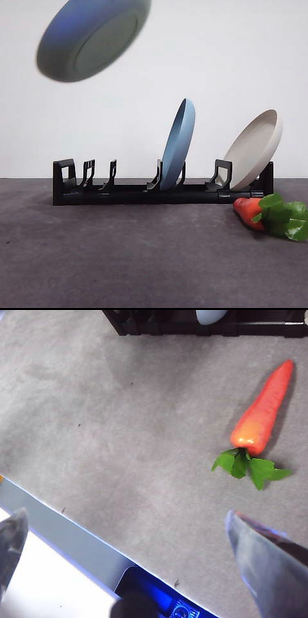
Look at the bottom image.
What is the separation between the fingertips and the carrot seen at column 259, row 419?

27.4 cm.

